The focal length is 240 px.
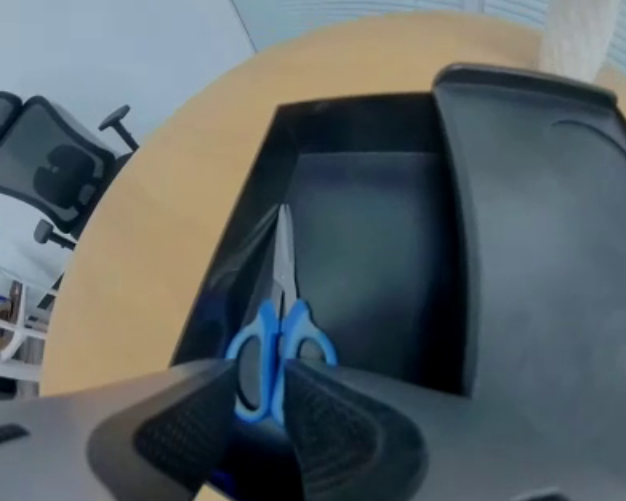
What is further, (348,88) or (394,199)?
(348,88)

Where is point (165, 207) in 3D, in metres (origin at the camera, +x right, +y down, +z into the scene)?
(-0.159, -0.048, 0.229)

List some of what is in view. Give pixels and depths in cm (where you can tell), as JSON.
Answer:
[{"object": "black rectangular container", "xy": [380, 234], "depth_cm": 16.2}, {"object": "scissors", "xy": [282, 300]}]

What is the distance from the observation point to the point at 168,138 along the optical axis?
295mm

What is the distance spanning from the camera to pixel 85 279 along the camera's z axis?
0.212 meters

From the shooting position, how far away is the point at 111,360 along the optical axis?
16.2cm

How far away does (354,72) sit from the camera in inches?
10.41

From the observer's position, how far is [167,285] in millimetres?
186

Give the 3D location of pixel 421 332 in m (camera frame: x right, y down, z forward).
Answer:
(0.062, 0.046, 0.134)

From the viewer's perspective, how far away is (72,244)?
686 mm

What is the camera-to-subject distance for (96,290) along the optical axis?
201 mm

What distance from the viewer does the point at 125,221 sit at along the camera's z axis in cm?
23.7

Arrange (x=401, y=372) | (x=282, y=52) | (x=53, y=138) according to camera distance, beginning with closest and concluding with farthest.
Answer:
(x=401, y=372)
(x=282, y=52)
(x=53, y=138)

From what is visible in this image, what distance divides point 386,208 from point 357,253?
0.127ft

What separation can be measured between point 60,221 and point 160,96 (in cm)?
89.0

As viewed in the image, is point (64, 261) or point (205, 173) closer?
point (205, 173)

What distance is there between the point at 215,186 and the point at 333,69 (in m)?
0.222
